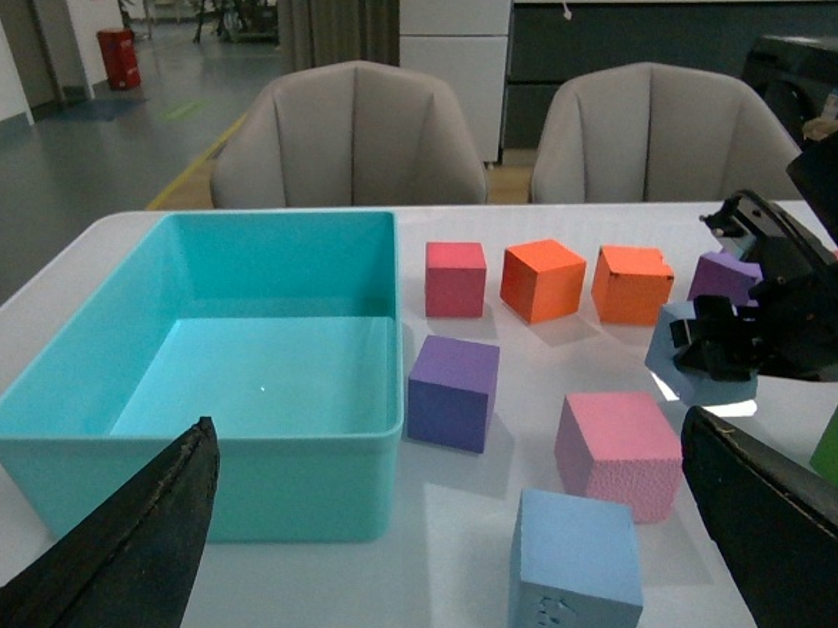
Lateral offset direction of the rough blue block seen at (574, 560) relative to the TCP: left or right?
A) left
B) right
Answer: B
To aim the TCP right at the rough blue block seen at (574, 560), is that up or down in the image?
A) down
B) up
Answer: A
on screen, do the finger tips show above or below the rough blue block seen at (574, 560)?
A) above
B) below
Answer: A
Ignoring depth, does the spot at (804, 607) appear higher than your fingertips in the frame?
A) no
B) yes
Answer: A
